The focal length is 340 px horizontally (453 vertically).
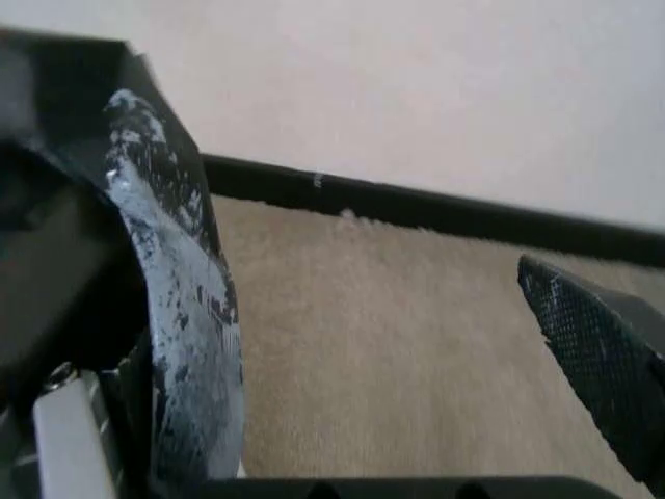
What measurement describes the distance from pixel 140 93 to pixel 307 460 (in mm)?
313

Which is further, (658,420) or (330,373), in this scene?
(330,373)

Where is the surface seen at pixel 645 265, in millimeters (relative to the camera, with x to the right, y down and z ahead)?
(434, 14, 455)

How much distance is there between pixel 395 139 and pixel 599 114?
222mm

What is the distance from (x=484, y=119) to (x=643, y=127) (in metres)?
0.166

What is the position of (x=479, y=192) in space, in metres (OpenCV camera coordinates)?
(0.202, -0.059, 0.448)

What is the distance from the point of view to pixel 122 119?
80 mm

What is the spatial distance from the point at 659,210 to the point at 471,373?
0.939 feet

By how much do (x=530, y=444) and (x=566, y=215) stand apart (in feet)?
0.763

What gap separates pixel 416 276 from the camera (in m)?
0.462

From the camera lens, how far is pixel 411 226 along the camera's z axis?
0.489 meters

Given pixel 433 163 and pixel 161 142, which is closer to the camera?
pixel 161 142

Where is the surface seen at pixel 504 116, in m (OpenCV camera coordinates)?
(0.203, -0.116, 0.386)

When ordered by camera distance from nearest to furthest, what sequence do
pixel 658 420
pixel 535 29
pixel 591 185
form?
pixel 658 420 < pixel 535 29 < pixel 591 185

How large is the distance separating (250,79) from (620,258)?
0.527 m

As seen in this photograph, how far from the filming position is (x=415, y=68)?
37.5 centimetres

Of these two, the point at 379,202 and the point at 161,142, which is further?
the point at 379,202

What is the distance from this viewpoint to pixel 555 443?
0.355 metres

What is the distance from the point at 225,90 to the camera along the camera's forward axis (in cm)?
43.7

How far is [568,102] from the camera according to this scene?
36.5 centimetres

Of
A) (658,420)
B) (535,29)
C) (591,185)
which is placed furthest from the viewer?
(591,185)

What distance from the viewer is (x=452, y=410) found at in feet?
1.217

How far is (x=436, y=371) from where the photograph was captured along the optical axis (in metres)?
0.394
